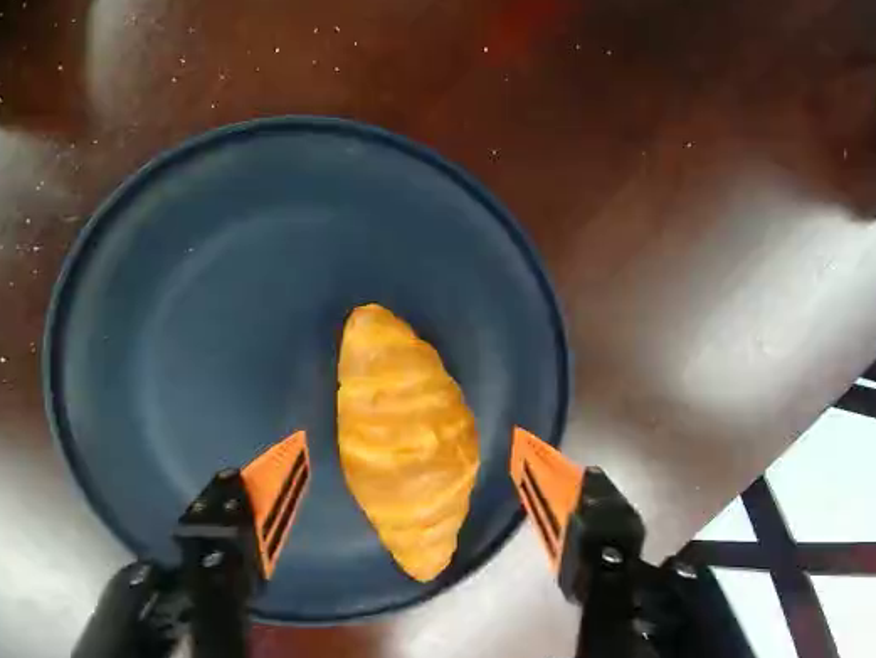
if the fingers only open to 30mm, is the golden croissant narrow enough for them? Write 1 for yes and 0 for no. 0
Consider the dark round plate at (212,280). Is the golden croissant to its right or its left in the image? Right
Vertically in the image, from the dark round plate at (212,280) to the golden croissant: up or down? Down
